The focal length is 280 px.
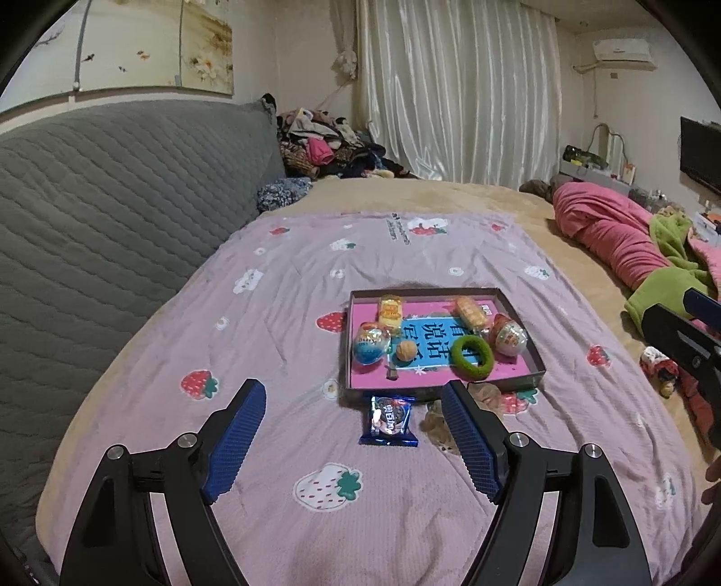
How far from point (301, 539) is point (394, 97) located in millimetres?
2790

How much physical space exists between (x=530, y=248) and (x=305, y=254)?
26.21 inches

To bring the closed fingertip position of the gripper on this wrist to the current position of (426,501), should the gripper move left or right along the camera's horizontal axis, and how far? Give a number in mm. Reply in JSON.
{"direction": "right", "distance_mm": 77}

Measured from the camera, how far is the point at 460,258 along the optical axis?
2.163ft

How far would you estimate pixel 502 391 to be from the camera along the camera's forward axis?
1.180ft

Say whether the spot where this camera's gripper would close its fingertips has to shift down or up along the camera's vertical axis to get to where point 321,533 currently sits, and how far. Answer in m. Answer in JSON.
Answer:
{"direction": "down", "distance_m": 0.197}

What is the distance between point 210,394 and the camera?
361 millimetres

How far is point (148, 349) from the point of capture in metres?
0.42

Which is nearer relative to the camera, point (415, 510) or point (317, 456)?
point (415, 510)

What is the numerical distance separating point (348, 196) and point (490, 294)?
3.028 ft

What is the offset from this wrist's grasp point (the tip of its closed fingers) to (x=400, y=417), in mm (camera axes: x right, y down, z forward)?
(56, 101, 197)

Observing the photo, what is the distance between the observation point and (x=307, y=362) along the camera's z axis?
16.89 inches

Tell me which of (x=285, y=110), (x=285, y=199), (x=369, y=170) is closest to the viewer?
(x=285, y=199)

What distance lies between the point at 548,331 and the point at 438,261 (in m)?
0.31

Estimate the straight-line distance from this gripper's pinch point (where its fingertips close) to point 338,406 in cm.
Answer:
25.5

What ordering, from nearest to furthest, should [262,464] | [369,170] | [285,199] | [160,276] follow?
[262,464], [160,276], [285,199], [369,170]

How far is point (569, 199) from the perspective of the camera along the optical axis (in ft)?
2.45

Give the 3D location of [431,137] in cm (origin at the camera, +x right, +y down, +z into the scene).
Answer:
(69.1, -157.5, 214.2)

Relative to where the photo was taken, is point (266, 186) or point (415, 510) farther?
point (266, 186)

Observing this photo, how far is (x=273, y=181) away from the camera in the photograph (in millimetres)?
1383

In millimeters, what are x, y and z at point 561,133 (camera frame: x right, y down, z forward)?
(2284, -1956, 1989)

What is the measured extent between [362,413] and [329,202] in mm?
1021

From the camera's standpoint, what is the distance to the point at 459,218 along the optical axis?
0.92 meters

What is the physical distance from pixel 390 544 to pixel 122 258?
28.56 inches

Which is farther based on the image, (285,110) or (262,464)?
(285,110)

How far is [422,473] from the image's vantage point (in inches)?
10.87

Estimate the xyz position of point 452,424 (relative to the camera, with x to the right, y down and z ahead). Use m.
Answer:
(0.039, 0.047, 0.103)
